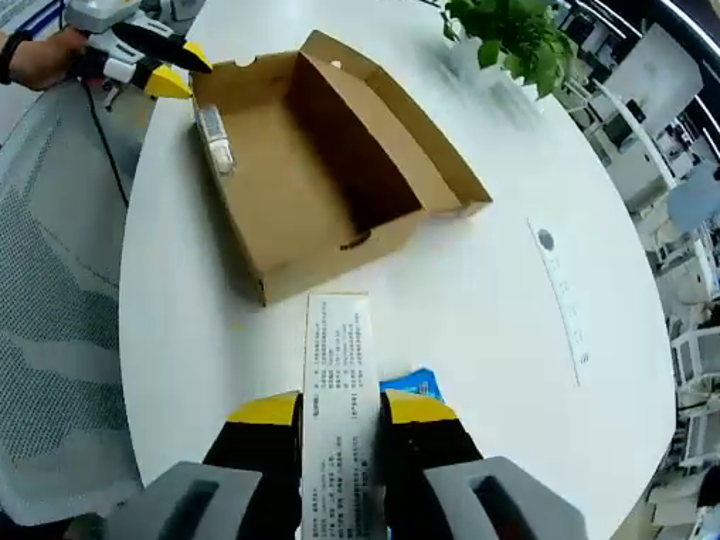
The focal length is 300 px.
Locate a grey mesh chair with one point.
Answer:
(43, 323)

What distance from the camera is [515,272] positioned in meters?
0.383

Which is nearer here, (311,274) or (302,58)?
(311,274)

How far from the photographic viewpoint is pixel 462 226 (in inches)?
15.17

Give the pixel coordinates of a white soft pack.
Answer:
(336, 339)

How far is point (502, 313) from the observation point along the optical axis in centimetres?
35.1

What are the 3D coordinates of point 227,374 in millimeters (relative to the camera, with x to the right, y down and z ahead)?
(-120, 97, 244)

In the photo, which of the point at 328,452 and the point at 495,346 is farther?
the point at 495,346

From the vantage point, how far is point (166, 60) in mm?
219

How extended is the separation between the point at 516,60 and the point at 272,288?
62.6cm

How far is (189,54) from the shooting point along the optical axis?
0.739ft

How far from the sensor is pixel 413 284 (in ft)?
1.087

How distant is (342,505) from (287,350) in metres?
0.206

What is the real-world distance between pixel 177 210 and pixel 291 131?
18.5 centimetres

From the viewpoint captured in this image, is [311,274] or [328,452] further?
[311,274]

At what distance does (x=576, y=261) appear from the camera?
44.1 centimetres

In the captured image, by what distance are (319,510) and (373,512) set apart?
0.063 ft

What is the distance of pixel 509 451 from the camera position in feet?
0.930

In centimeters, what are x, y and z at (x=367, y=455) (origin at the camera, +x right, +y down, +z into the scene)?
(0.3, 6.1, 8.4)

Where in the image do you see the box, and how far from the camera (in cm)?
(313, 184), 34.2 cm

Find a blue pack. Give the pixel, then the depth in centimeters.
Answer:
[408,383], 25.2 centimeters
